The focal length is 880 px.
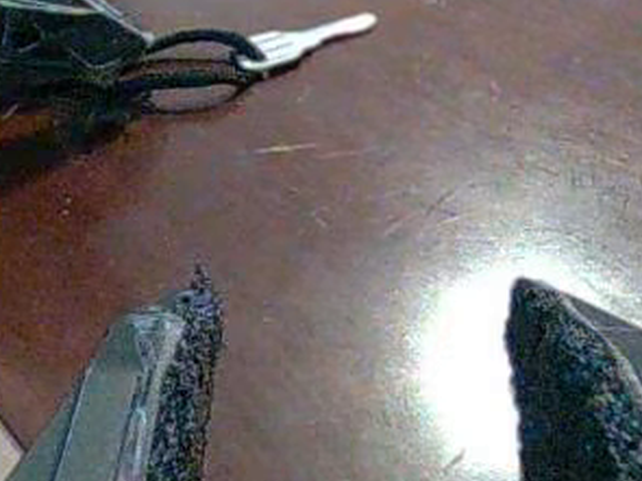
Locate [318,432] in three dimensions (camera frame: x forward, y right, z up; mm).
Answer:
(175, -1, -38)

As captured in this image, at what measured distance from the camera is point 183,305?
103mm

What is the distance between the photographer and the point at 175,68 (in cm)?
26.8

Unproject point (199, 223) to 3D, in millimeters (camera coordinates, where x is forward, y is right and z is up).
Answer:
(222, -31, 5)

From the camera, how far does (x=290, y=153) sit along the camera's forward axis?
9.42 inches

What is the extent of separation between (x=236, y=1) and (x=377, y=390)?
0.552ft

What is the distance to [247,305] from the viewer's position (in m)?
0.200

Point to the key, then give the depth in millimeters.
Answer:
(316, 38), 277 millimeters

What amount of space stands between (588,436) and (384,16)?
0.223m

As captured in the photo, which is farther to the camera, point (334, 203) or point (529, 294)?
point (334, 203)

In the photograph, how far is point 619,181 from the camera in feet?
0.741

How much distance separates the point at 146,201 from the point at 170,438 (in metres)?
0.152

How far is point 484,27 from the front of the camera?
28.3 centimetres

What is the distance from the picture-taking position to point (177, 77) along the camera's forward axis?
0.854ft

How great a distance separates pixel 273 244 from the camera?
8.41 inches

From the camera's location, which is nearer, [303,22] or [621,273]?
[621,273]

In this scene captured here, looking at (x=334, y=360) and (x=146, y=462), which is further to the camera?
(x=334, y=360)

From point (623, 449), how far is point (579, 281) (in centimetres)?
12.5
